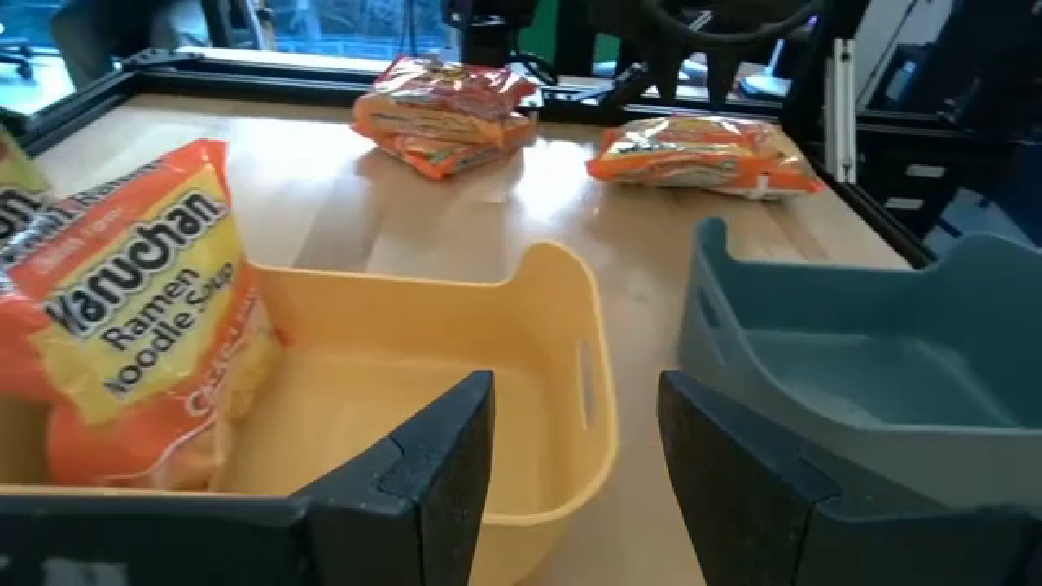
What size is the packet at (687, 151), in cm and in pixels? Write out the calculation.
Physical size ≈ 18.3 cm
Edges: (604, 141), (809, 167)
Size in pixels = √((809 - 604)² + (167 - 141)²) = 207 px
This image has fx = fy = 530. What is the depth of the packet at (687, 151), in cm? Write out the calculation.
Depth = focal length · physical size / size in pixels = 530 · 18.3 / 207 = 46.9 cm
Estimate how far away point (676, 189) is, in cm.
48.3
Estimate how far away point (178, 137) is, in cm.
47.4
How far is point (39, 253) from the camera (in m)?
0.157
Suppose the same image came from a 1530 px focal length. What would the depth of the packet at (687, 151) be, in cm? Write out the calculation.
Depth = focal length · physical size / size in pixels = 1530 · 18.3 / 207 = 135.3 cm
